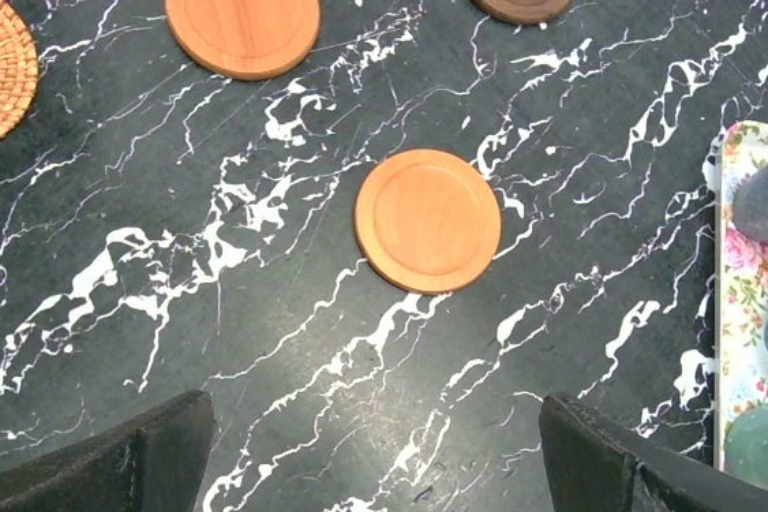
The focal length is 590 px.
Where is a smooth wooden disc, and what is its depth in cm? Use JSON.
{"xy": [429, 221], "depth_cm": 35.7}
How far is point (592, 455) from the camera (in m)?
0.11
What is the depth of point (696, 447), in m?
0.38
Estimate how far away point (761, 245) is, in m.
0.41
